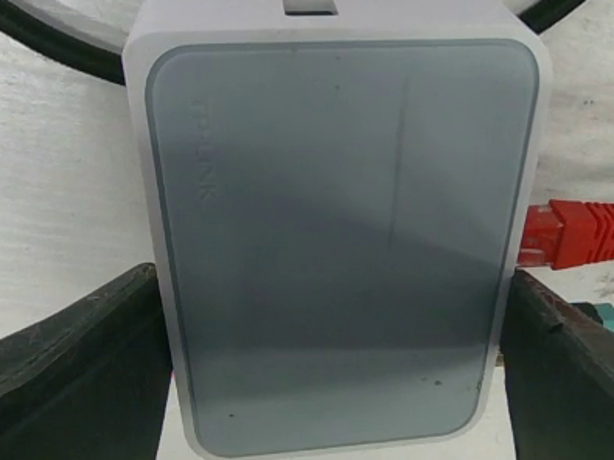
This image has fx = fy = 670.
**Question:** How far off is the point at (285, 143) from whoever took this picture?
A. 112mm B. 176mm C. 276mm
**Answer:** A

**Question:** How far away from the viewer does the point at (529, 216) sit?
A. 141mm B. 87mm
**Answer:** A

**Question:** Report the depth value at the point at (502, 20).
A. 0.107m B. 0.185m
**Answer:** A

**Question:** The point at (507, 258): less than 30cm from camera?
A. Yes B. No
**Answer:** A

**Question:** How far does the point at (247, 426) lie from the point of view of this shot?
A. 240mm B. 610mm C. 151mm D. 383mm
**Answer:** C

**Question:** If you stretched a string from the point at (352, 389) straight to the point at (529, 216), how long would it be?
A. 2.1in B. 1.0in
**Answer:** A

